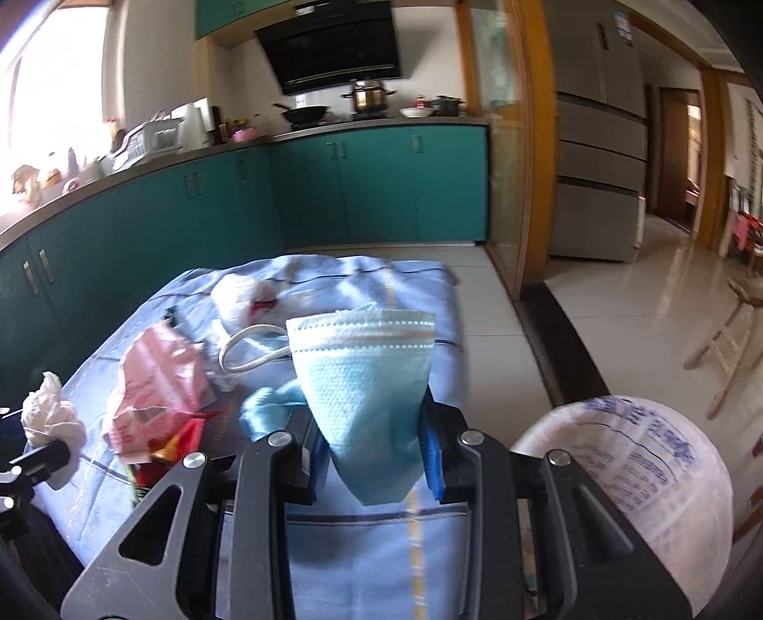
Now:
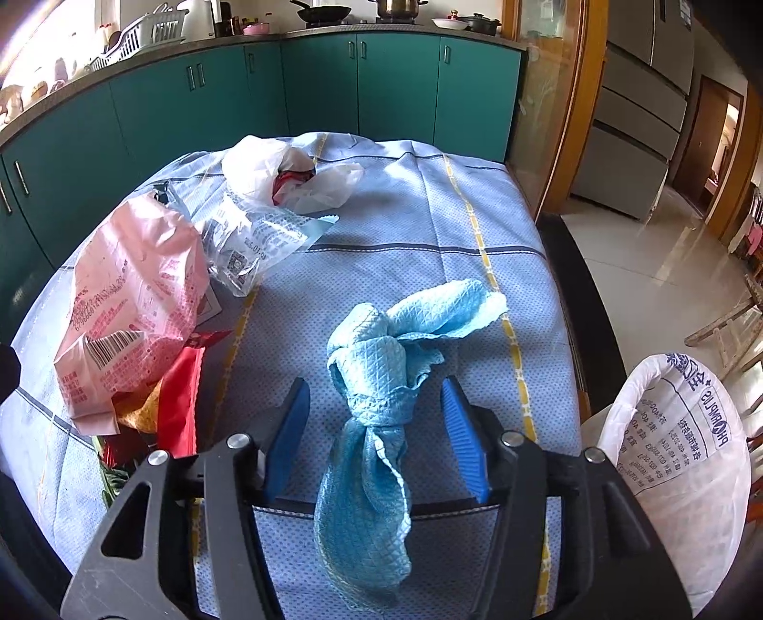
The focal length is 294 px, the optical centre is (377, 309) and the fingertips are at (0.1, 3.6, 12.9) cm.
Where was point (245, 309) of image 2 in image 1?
[230, 400]
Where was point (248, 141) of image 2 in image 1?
[229, 279]
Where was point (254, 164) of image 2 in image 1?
[234, 299]
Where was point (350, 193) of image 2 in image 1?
[306, 313]
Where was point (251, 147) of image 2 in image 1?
[231, 285]
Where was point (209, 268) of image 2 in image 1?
[207, 372]
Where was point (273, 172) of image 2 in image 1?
[248, 303]
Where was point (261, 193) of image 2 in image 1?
[239, 319]
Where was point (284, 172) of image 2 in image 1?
[256, 303]
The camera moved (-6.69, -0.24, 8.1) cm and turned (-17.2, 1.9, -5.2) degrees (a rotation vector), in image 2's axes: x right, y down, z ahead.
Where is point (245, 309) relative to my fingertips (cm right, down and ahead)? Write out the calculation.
Match in image 1: (230, 400)
Lens distortion: too large to triangulate
Estimated depth ≈ 16.9 cm
Right of the camera ≈ -8.2 cm
Down from the camera ≈ 0.0 cm
Offset = (right, down, depth) − fingertips = (-8.2, 0.0, 16.9) − (0.1, 3.6, 12.9) = (-8.3, -3.6, 4.0) cm
Would closing now pinch that exact spot? no
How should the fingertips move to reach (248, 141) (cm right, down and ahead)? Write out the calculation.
Match in image 1: (229, 279)
Lens distortion: too large to triangulate
Estimated depth ≈ 19.9 cm
Right of the camera ≈ -10.8 cm
Down from the camera ≈ -14.0 cm
Offset = (right, down, depth) − fingertips = (-10.8, -14.0, 19.9) − (0.1, 3.6, 12.9) = (-10.9, -17.6, 7.0) cm
Would closing now pinch that exact spot? no
